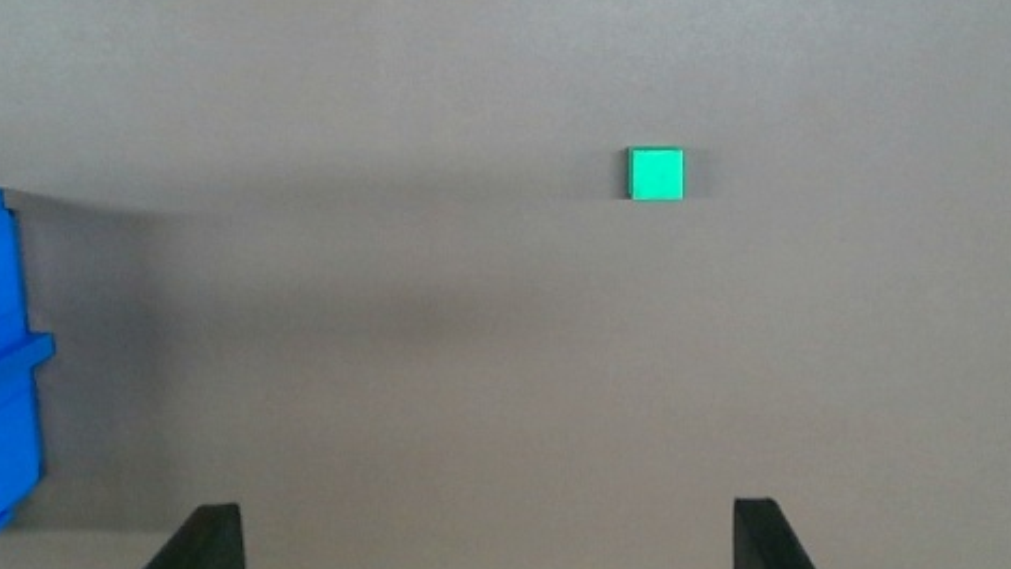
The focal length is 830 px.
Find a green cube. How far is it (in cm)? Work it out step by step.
Position in the image: (653, 166)
Endpoints: (629, 173), (683, 173)
Size in the image = 683 - 629 = 54 px
True size ~ 3.7 cm
Distance from the camera = focal length * true size / size in the image = 830 * 3.7 / 54 = 56.9 cm
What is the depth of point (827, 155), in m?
0.608
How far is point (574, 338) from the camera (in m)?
0.638
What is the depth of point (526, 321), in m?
0.637
